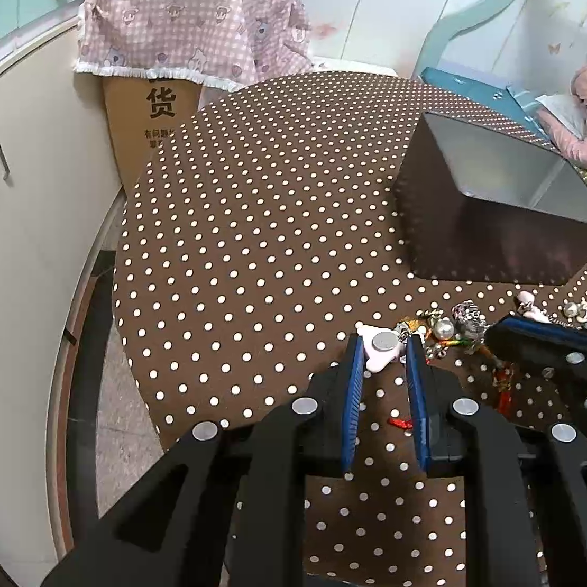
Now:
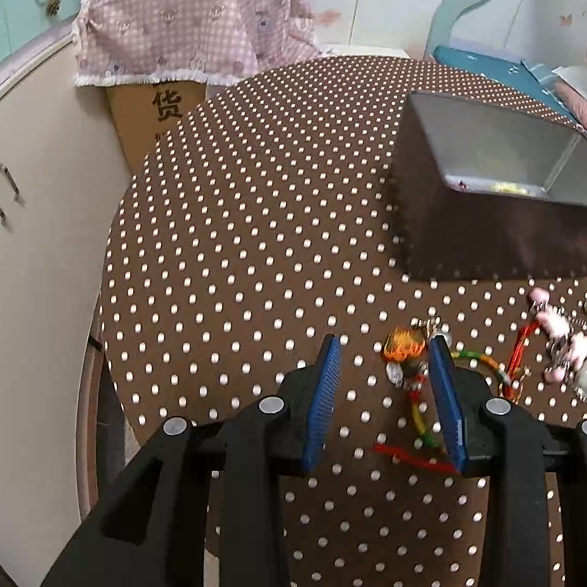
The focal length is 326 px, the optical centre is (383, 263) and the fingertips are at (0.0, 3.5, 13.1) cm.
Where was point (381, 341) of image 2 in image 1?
[392, 327]
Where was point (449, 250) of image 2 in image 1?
[451, 253]
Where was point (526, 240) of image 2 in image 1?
[516, 249]
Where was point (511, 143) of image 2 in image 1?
[501, 164]
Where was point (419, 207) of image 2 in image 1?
[424, 213]
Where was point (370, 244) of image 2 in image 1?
[379, 244]
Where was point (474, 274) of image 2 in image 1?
[468, 276]
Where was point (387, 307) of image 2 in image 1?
[396, 299]
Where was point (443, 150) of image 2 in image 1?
[455, 165]
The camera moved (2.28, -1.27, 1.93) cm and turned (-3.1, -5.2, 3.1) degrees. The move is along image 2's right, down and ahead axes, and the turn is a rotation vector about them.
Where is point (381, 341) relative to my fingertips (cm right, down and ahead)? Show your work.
Same point in image 1: (392, 327)
Lens distortion: small
With the camera's turn undone = (392, 327) rotated by (3.1, 5.2, -3.1) degrees = (425, 308)
Parallax in x = 425 - 381 = 44 px
Pixels from centre = 425 - 383 = 42 px
Depth = (focal length * move right - pixels from centre * move ahead) / parallax = (326 * 2.28 - 42 * 1.93) / 44 = (743.28 - 81.06) / 44 = 662.22 / 44 = 15.1 cm
Right of the camera = (x - centre x) * depth / focal length = (381 - 383) * 15.1 / 326 = -0.1 cm
Down from the camera = (y - centre y) * depth / focal length = (341 - 263) * 15.1 / 326 = 3.6 cm
From the fingertips = (right, down, depth) - fingertips = (-0.1, 3.6, 15.1) - (0.0, 3.5, 13.1) = (-0.1, 0.1, 2.0) cm
Would closing now pinch that exact spot? no
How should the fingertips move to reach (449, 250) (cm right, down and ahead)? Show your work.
Same point in image 1: (451, 253)
Lens distortion: small
With the camera's turn undone = (451, 253) rotated by (3.1, 5.2, -3.1) degrees = (482, 230)
Parallax in x = 482 - 449 = 33 px
Pixels from centre = 482 - 383 = 99 px
Depth = (focal length * move right - pixels from centre * move ahead) / parallax = (326 * 2.28 - 99 * 1.93) / 33 = (743.28 - 191.07) / 33 = 552.21 / 33 = 16.7 cm
Right of the camera = (x - centre x) * depth / focal length = (449 - 383) * 16.7 / 326 = 3.4 cm
Down from the camera = (y - centre y) * depth / focal length = (250 - 263) * 16.7 / 326 = -0.7 cm
From the fingertips = (right, down, depth) - fingertips = (3.4, -0.7, 16.7) - (0.0, 3.5, 13.1) = (3.4, -4.2, 3.6) cm
Would closing now pinch that exact spot? no
